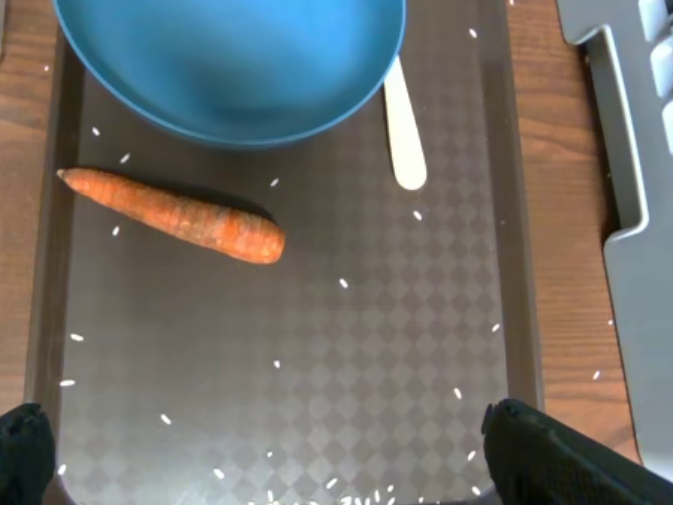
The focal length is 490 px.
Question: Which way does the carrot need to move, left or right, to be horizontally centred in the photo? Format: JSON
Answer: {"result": "right"}

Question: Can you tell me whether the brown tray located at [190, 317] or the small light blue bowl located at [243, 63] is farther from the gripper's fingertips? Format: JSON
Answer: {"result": "small light blue bowl"}

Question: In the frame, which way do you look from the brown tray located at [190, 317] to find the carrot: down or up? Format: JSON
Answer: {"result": "up"}

